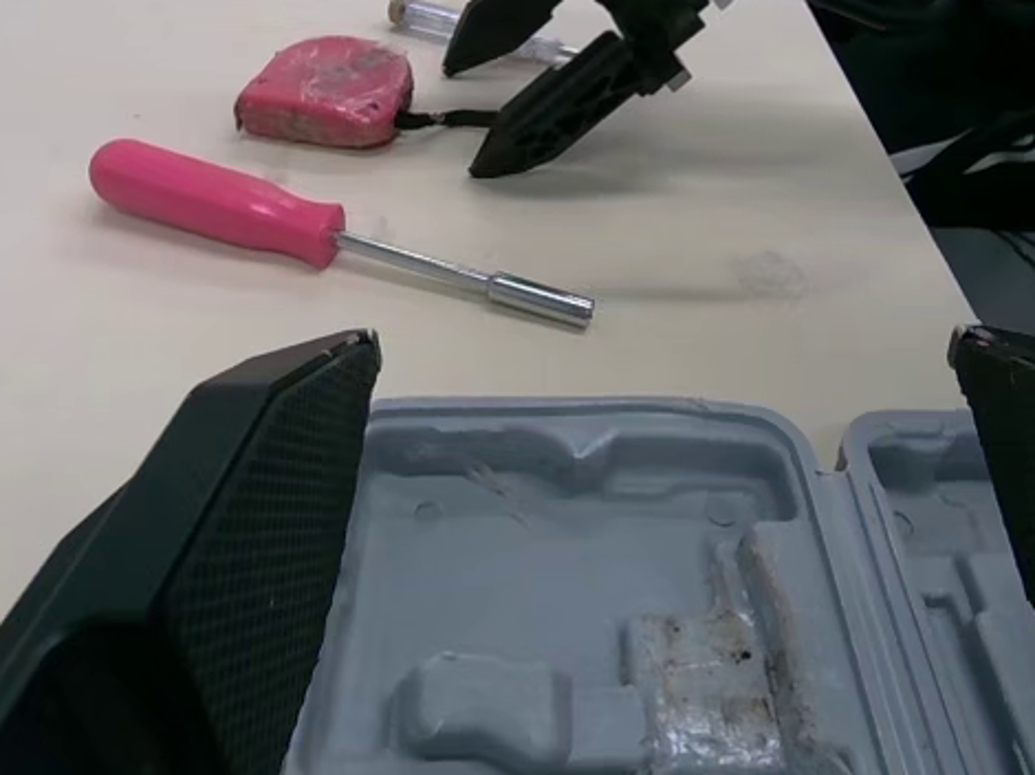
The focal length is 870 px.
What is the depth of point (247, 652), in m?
0.067
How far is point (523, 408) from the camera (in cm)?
22.3
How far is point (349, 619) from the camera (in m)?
0.186
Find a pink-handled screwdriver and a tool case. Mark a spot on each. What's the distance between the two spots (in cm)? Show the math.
Pink-handled screwdriver: pixel (166, 186), depth ≈ 28.4 cm
Tool case: pixel (615, 602), depth ≈ 19.7 cm
Gap in the image plane ≈ 18.0 cm
Depth gap = 28.4 - 19.7 = 8.7 cm
Straight-line distance = √(gap in the image plane² + depth gap²) = √(18.0² + 8.7²) = 20.0 cm
